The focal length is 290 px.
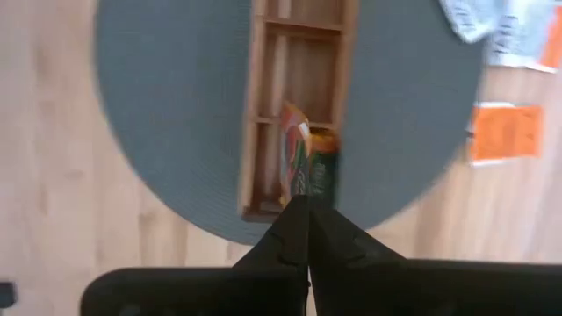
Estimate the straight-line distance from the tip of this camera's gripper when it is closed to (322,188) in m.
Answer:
0.11

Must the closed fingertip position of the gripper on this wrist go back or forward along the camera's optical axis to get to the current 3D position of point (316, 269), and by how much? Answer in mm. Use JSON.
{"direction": "back", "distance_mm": 26}

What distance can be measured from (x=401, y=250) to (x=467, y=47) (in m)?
0.22

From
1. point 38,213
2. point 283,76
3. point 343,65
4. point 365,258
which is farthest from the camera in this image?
point 38,213

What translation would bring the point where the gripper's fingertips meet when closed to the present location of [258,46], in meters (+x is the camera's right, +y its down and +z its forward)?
(-0.026, -0.106, 0.110)

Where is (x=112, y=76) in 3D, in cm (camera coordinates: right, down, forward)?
(-15.6, -7.8, 26.5)

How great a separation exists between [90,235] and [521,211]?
1.534 feet

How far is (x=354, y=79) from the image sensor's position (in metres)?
0.28

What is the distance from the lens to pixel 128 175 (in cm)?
28.4

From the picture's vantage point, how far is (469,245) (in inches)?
12.53

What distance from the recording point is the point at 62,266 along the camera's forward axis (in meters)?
0.30

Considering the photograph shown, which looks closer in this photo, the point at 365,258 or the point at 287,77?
the point at 365,258

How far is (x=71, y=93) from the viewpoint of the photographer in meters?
0.27

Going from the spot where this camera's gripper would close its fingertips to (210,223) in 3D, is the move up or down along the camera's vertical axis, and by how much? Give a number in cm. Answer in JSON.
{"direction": "down", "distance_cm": 4.8}

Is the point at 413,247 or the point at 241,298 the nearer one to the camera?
the point at 241,298

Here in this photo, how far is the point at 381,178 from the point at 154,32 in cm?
26.2

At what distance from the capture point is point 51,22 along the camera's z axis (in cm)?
25.4

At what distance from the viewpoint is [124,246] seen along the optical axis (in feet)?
0.98

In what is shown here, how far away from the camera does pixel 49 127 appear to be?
0.891ft

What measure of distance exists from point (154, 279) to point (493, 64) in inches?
13.67

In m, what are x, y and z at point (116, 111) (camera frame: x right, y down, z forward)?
(-0.156, -0.047, 0.271)

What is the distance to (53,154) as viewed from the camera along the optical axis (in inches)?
10.89

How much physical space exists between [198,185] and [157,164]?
0.149 ft

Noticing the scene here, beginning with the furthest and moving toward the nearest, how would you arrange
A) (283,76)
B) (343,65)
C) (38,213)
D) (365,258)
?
(38,213) > (283,76) > (343,65) > (365,258)

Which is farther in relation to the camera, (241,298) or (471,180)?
(471,180)

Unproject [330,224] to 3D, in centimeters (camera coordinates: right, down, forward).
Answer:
(1.4, 1.8, 7.9)

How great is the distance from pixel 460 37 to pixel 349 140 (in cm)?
14.4
